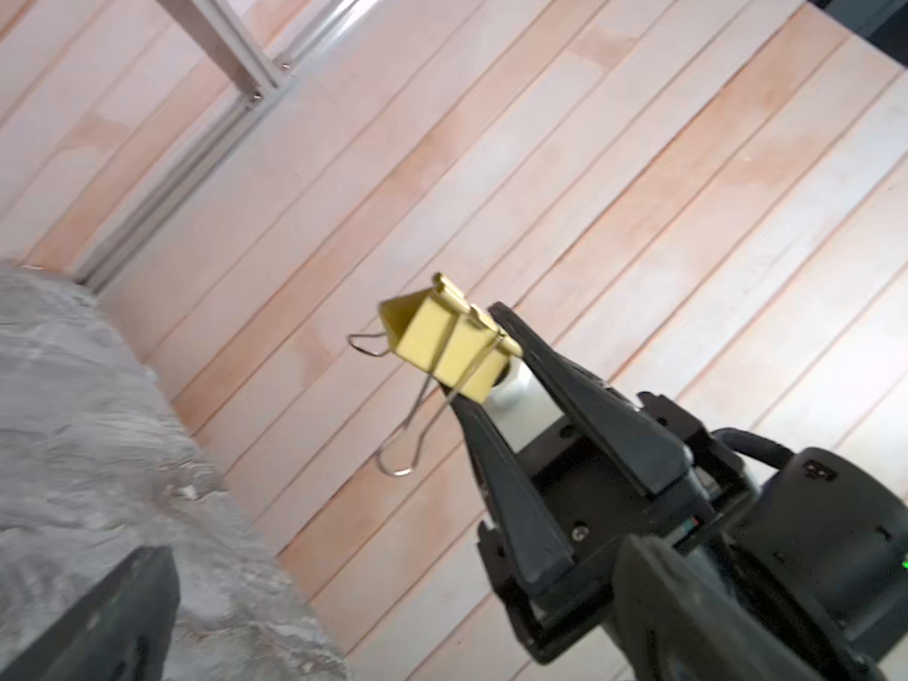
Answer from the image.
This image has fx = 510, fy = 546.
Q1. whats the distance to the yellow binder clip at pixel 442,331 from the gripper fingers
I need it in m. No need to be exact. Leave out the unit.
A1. 0.08

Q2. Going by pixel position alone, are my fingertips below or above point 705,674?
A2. above

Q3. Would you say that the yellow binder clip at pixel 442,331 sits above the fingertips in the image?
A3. yes

